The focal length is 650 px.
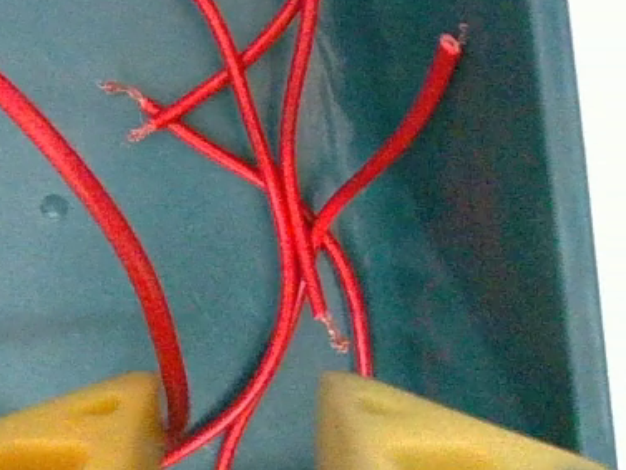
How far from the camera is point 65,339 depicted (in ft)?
0.466

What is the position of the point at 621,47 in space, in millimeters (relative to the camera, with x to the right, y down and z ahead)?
(73, -45, 161)

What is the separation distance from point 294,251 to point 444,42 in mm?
59

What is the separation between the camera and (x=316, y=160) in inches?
5.68

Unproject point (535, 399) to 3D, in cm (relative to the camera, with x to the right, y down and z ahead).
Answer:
(3.3, 2.4, 10.5)

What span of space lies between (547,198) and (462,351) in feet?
0.134

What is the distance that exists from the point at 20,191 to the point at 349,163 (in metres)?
0.072

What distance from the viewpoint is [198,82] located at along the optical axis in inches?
5.45

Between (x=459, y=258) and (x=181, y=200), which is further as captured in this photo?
(x=181, y=200)

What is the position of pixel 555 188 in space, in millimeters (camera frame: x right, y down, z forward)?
(32, -6, 92)

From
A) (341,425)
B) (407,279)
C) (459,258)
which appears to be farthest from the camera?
(407,279)

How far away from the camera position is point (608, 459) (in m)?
0.098

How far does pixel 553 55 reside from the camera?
0.089 metres

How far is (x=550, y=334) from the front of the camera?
9.9 centimetres

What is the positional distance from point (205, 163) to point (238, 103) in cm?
1.5

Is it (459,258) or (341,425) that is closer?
(341,425)

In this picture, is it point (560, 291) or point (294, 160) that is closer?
point (560, 291)

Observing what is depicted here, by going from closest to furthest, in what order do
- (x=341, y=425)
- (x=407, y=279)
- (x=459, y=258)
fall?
(x=341, y=425) < (x=459, y=258) < (x=407, y=279)

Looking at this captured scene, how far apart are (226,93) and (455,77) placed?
0.053 m

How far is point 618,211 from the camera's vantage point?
6.59 inches

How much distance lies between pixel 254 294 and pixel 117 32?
0.065 metres

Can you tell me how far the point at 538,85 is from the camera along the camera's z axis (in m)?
0.090

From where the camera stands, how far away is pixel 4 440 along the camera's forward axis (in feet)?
0.231
